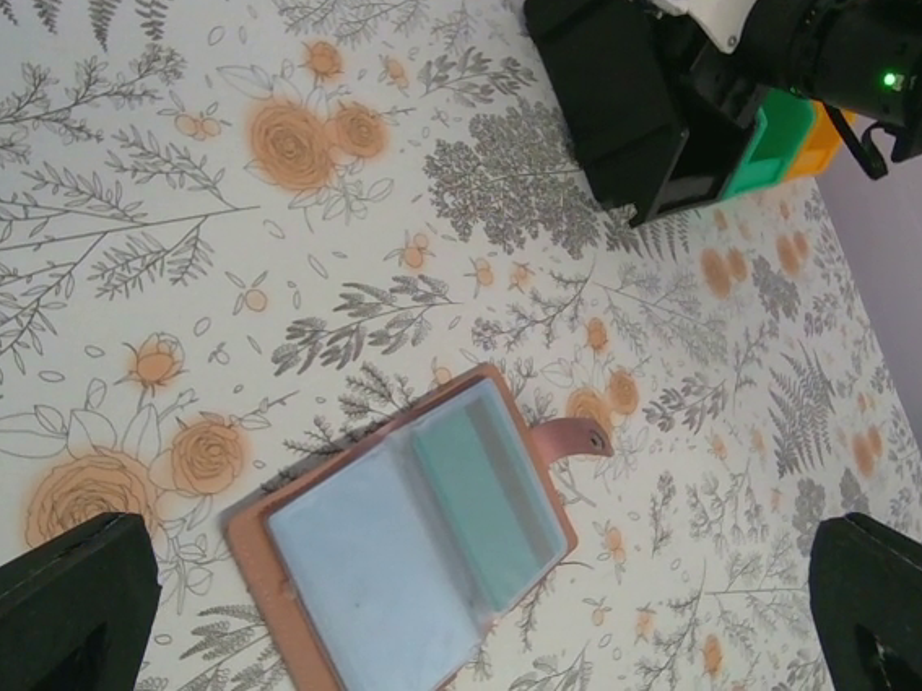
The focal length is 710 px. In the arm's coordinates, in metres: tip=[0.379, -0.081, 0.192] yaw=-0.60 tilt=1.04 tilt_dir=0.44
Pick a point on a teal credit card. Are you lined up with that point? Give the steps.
Teal credit card: pixel (465, 438)
Spot straight below the gripper: (110, 579)
Offset right in the picture ≈ 0.141 m
Offset up in the picture ≈ 0.064 m
Picture right, in the arm's axes = (cos(yaw), sin(yaw)) = (cos(-0.60), sin(-0.60)) = (0.825, -0.565)
Picture up, in the arm's axes = (-sin(yaw), cos(yaw)) = (0.565, 0.825)
Move = offset right * picture right + offset up * picture up = 0.141 * (0.825, -0.565) + 0.064 * (0.565, 0.825) = (0.152, -0.027) m
Target = tip + move = (0.379, -0.081) + (0.152, -0.027) = (0.531, -0.108) m
Distance to move = sqrt(0.152^2 + (-0.027)^2) = 0.154 m
Lined up (within 0.02 m)? 0.154 >= 0.02, so no
